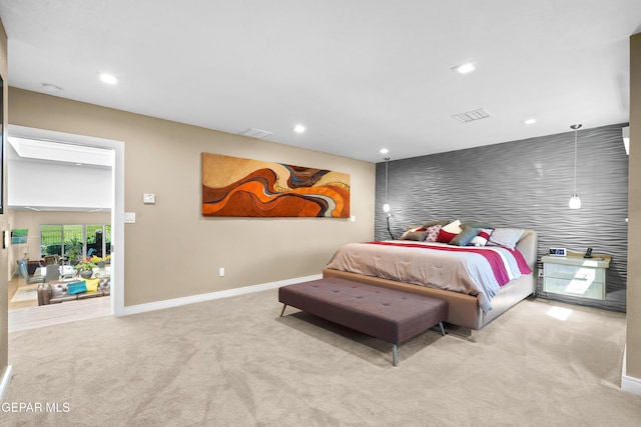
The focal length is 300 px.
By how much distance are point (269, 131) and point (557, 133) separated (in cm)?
414

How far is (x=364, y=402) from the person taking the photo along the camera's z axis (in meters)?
1.90

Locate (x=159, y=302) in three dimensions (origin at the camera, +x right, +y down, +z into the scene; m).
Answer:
(-2.03, 1.13, 3.81)

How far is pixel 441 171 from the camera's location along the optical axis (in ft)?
18.5

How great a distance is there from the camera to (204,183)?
165 inches

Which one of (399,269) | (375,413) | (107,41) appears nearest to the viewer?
(375,413)

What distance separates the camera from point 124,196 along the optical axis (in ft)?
11.7

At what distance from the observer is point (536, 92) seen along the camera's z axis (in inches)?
116

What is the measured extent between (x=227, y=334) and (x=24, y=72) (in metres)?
2.96

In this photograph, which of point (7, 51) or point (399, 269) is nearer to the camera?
point (7, 51)

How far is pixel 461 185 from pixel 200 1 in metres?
4.88

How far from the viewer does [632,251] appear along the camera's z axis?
6.73 ft

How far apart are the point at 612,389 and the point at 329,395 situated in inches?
76.6

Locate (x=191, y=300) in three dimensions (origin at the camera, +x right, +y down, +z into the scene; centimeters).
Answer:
(-174, 118, 408)

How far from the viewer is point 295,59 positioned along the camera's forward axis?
2395 millimetres

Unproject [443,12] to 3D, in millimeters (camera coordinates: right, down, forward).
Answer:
(742, -1217, 1821)

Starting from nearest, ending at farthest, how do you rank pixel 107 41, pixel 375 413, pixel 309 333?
pixel 375 413, pixel 107 41, pixel 309 333

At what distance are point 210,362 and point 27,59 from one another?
284cm

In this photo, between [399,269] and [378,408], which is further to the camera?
[399,269]

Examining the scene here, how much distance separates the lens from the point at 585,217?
4.12 meters

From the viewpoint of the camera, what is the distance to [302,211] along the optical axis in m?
5.41

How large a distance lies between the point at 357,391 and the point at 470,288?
1.64 metres
